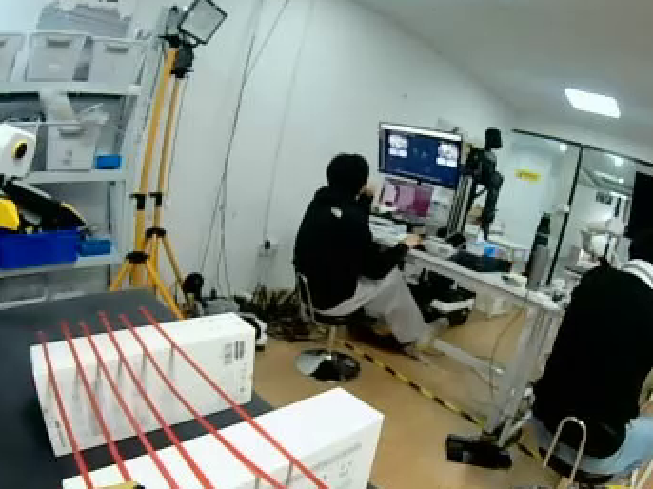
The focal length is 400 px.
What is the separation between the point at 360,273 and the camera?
6.917ft

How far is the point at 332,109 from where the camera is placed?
332.0 centimetres

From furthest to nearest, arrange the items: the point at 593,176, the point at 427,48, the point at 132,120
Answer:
the point at 593,176
the point at 427,48
the point at 132,120

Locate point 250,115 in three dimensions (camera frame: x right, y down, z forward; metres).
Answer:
(-0.559, -0.949, 2.789)

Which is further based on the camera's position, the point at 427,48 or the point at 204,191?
the point at 427,48

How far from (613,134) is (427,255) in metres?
4.585

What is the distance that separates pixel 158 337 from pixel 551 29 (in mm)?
3459

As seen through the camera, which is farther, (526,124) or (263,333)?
(526,124)

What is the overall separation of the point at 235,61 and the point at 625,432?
296.0 centimetres

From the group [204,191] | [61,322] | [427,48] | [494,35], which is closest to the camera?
[61,322]

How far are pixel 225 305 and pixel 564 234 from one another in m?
4.891

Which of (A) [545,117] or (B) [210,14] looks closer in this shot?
(B) [210,14]

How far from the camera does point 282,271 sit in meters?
3.364

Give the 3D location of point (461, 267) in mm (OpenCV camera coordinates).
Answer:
(653, 100, 1874)

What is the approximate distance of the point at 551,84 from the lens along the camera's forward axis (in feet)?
12.496

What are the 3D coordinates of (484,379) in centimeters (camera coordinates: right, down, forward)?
(101.9, 85.4, 234.3)

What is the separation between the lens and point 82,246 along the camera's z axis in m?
1.739

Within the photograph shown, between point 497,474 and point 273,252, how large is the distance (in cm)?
236.4

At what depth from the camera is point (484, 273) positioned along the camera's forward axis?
1.845 meters

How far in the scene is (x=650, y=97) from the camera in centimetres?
282.5

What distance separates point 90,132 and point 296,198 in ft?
6.288

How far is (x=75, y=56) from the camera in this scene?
4.749 ft

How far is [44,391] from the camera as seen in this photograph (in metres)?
0.317
